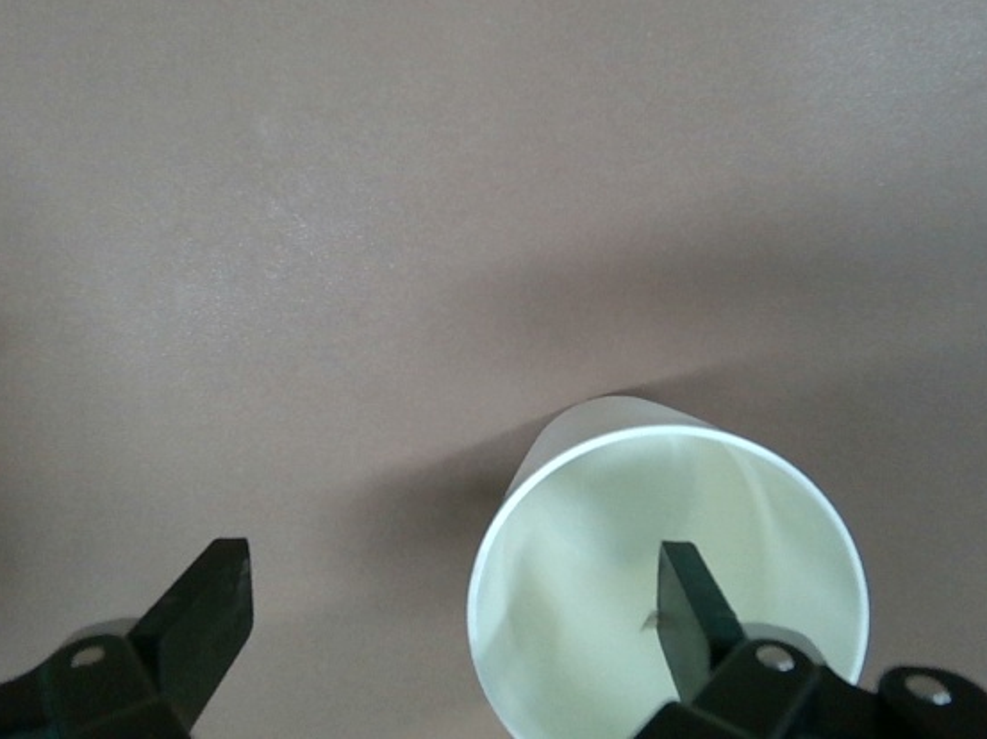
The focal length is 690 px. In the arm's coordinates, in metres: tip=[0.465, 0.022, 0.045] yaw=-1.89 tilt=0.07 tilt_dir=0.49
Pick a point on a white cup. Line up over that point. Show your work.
White cup: at (625, 475)
Spot straight below the gripper: (474, 509)
Offset right in the image ≈ 0.047 m
Offset up in the image ≈ 0.010 m
Image right, in the arm's axes = (cos(yaw), sin(yaw)) = (cos(-1.89), sin(-1.89)) = (-0.314, -0.949)
Image up, in the arm's axes = (-sin(yaw), cos(yaw)) = (0.949, -0.314)
Move = offset right × image right + offset up × image up = 0.047 × (-0.314, -0.949) + 0.010 × (0.949, -0.314) = (-0.005, -0.048) m
New position = tip + move = (0.465, 0.022) + (-0.005, -0.048) = (0.460, -0.026) m
Distance to move = √((-0.005)² + (-0.048)²) = 0.048 m
Lined up before moving (within 0.02 m)? 0.048 ≥ 0.02, so no
